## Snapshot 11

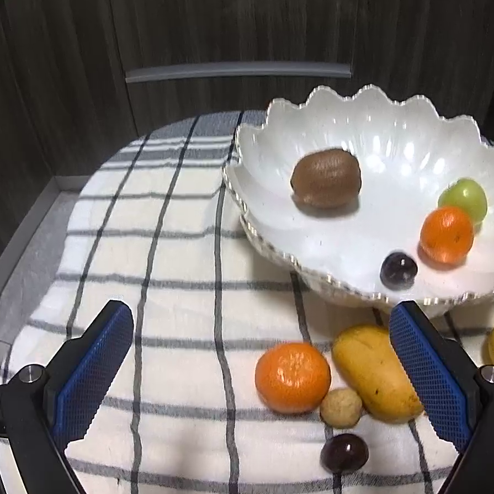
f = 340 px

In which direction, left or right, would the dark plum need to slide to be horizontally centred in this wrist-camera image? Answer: left
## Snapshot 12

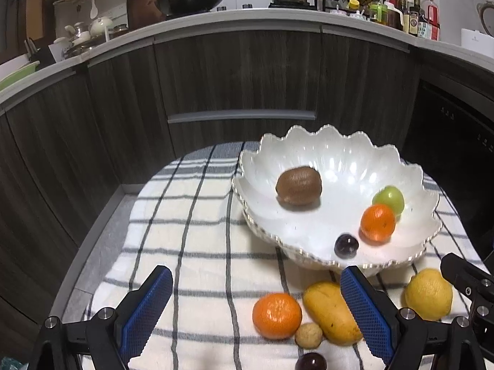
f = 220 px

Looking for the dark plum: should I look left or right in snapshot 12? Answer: right
